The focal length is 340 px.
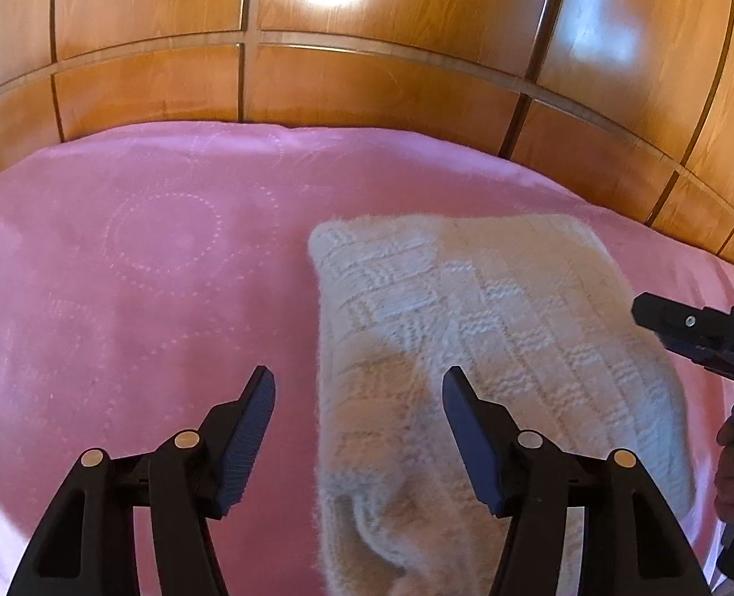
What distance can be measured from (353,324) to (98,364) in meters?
0.156

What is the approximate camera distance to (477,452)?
8.5 centimetres

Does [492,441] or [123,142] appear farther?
[123,142]

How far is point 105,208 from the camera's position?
243 millimetres

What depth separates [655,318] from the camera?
0.123m

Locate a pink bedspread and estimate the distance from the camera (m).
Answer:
(81,306), 0.177 m

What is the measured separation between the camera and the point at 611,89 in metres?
0.343

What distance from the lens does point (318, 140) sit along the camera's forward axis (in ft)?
1.211

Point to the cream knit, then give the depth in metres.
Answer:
[471,318], 0.172 metres

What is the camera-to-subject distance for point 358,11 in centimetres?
30.4

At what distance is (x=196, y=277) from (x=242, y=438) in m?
0.162

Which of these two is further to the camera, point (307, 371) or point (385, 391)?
point (307, 371)

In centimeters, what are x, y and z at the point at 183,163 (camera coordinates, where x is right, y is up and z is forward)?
(-19.4, 14.1, 30.6)

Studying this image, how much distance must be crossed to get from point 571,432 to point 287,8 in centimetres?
48.0

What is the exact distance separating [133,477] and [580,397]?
7.35 inches

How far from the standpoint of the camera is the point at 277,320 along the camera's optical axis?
8.00 inches

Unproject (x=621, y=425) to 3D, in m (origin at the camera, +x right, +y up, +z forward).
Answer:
(0.134, -0.068, 0.135)

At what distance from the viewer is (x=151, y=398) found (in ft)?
0.502

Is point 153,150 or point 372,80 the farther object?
point 372,80

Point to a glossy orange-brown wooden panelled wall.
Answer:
[388, 89]
